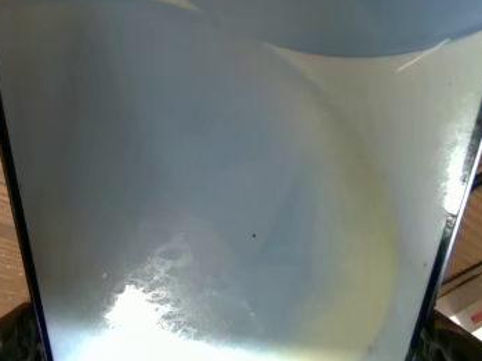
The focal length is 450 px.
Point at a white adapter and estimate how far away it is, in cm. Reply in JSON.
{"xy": [473, 303], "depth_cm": 48.0}
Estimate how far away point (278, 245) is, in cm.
7.7
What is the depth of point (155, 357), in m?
0.086
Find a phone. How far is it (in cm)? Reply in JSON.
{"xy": [245, 68], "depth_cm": 6.5}
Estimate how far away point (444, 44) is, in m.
0.062
